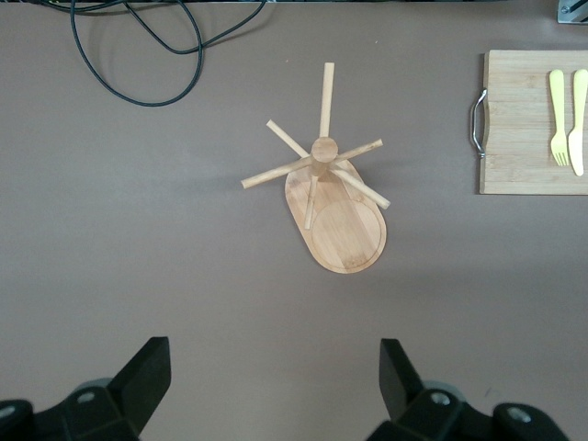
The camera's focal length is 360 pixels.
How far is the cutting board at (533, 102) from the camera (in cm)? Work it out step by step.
Physical size ≈ 23.8 cm
Opposite edges: (533, 50), (533, 194)
Size in the image = 194 - 50 = 144 px
Depth = focal length · physical size / size in the image = 360 · 23.8 / 144 = 59.5 cm
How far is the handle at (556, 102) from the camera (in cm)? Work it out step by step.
Physical size ≈ 9.9 cm
Opposite edges: (556, 70), (557, 130)
Size in the image = √((557 - 556)² + (130 - 70)²) = 60 px
Depth = focal length · physical size / size in the image = 360 · 9.9 / 60 = 59.4 cm
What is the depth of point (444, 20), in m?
0.601
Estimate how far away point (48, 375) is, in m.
0.641
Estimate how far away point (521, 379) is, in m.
0.637
